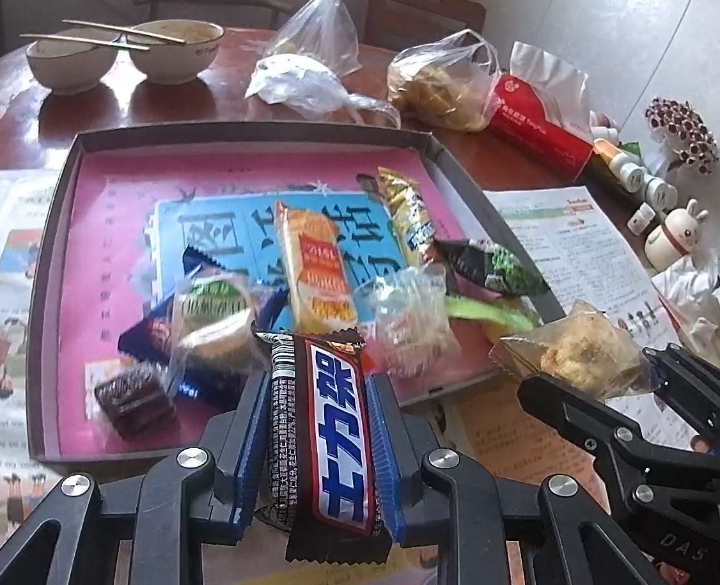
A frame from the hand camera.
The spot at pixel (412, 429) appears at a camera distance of 4 in.
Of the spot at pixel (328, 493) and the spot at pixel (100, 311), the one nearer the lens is the spot at pixel (328, 493).
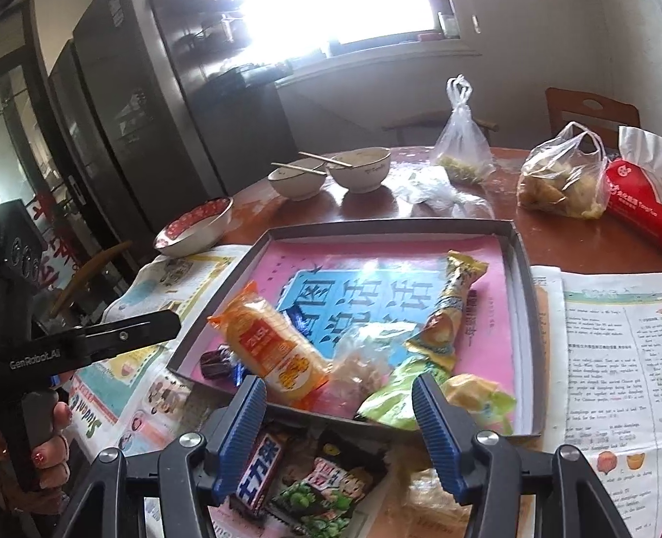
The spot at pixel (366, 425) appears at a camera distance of 6 in.
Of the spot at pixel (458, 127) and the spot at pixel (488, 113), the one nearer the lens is the spot at pixel (458, 127).
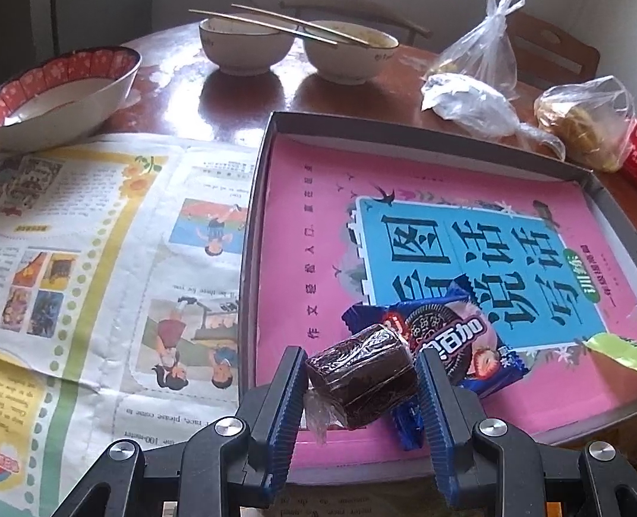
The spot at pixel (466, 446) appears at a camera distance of 3 in.
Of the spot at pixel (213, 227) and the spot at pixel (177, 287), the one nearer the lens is the spot at pixel (177, 287).
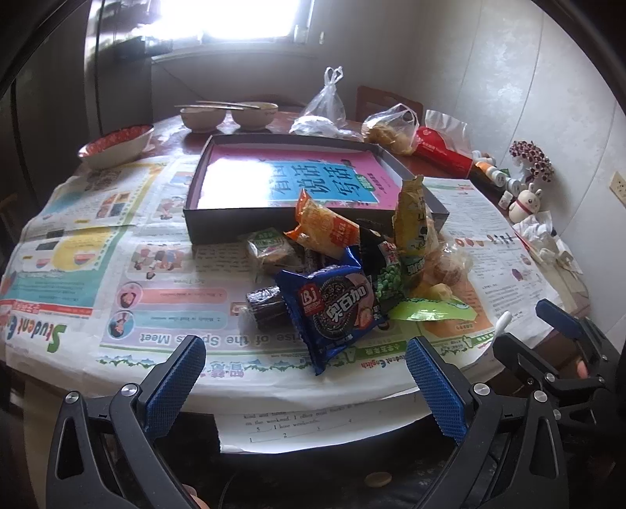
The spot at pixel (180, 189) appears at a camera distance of 11 in.
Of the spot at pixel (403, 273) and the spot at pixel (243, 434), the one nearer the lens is the spot at pixel (243, 434).
